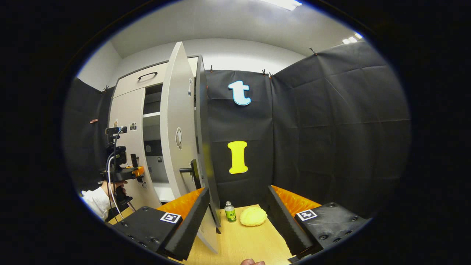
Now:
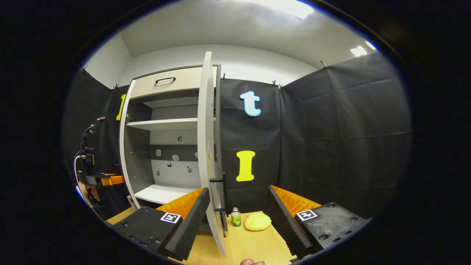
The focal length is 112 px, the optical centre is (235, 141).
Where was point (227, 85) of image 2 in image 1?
[215, 76]
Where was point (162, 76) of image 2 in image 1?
[145, 72]
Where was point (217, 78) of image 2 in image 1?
[197, 69]
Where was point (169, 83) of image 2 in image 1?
[151, 78]
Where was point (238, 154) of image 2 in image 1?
[229, 145]
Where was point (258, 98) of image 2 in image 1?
[247, 87]
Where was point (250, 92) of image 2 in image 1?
[239, 81]
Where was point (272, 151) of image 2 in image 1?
[264, 141]
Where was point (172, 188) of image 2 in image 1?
[163, 184]
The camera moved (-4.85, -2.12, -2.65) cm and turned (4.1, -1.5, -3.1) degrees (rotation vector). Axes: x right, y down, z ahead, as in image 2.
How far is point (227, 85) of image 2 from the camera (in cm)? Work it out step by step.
Same point in image 1: (215, 76)
Lens distortion: too large to triangulate
Depth by eye: about 77.2 cm
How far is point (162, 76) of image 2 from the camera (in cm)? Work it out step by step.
Same point in image 1: (145, 72)
Lens distortion: too large to triangulate
Depth by eye: about 31.8 cm
